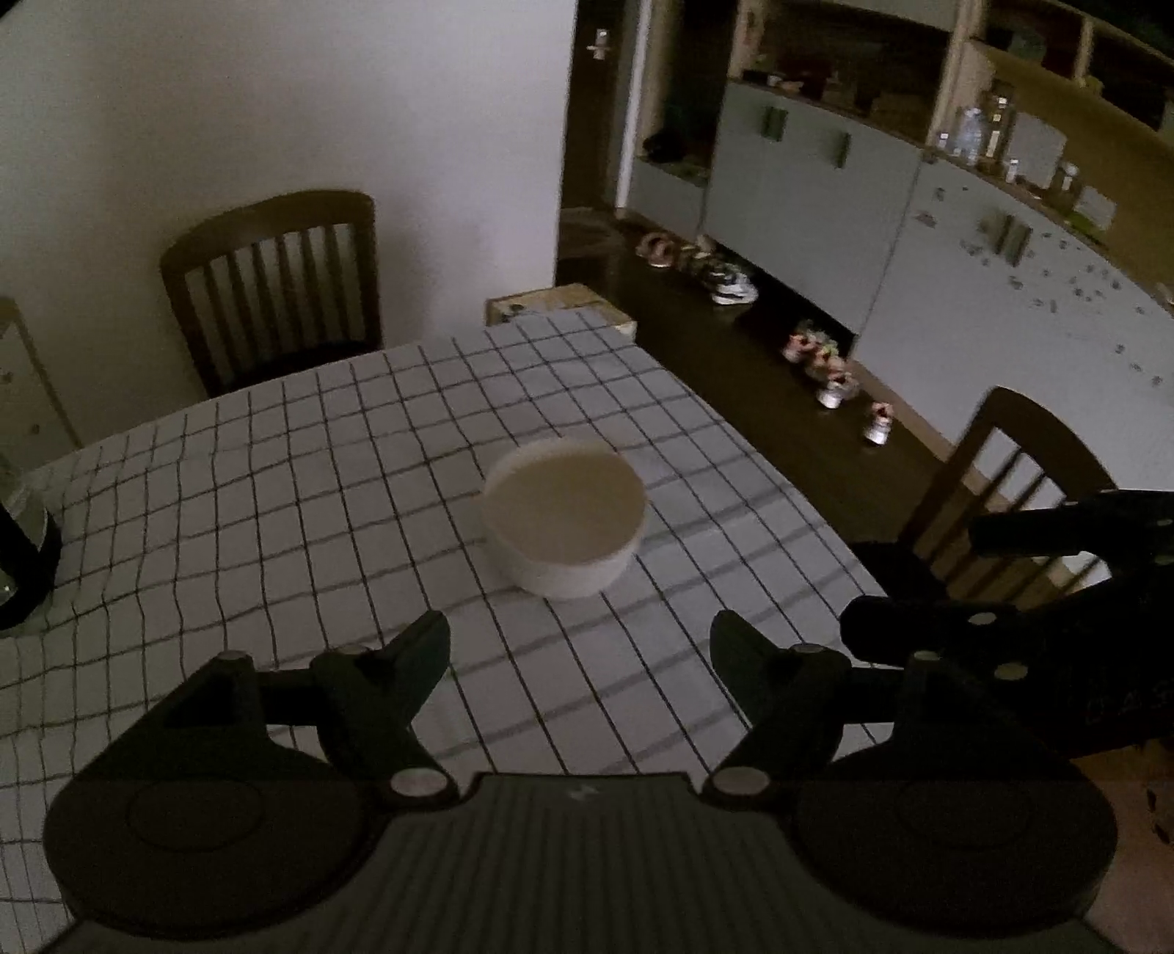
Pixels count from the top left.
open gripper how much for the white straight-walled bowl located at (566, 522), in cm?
10.9

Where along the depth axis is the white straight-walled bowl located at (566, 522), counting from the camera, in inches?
14.3

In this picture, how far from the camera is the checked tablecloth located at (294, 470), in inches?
16.9

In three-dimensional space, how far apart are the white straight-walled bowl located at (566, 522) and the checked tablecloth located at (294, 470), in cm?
25.0

